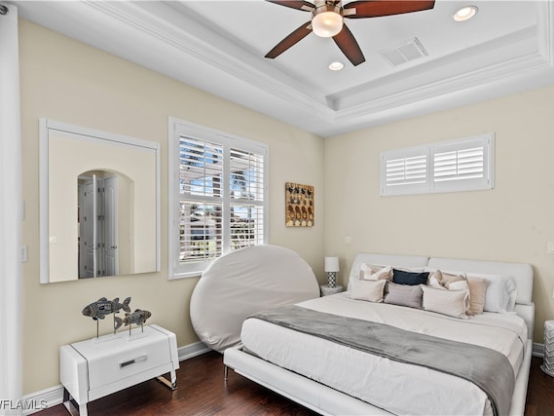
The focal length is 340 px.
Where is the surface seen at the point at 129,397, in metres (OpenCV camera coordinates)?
(-1.12, 1.43, 2.61)

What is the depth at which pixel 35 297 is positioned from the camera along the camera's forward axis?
2432mm

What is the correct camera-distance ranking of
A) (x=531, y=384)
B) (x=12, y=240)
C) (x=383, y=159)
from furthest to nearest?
(x=383, y=159), (x=531, y=384), (x=12, y=240)

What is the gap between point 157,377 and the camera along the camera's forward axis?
2.75m

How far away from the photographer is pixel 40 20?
244cm

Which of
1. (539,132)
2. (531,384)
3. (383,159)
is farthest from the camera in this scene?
(383,159)

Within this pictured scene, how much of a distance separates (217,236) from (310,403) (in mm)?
1944

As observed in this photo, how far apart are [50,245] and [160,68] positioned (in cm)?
174

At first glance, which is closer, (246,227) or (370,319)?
(370,319)

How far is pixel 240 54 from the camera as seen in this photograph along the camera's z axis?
10.4 feet

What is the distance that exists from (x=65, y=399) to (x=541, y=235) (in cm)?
437

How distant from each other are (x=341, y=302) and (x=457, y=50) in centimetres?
268

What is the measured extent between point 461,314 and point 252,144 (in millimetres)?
2788

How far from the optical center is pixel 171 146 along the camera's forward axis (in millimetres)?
3251

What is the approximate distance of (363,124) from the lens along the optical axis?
443cm

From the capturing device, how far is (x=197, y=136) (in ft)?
11.4

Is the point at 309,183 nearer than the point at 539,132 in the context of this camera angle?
No

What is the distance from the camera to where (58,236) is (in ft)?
8.31

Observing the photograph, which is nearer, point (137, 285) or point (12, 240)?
point (12, 240)

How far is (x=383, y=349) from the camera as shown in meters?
2.13

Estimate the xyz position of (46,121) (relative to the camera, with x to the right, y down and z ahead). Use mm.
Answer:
(-1657, -624, 2503)

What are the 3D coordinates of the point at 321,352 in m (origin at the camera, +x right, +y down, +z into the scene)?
(0.30, 0.97, 2.25)

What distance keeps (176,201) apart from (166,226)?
0.26m
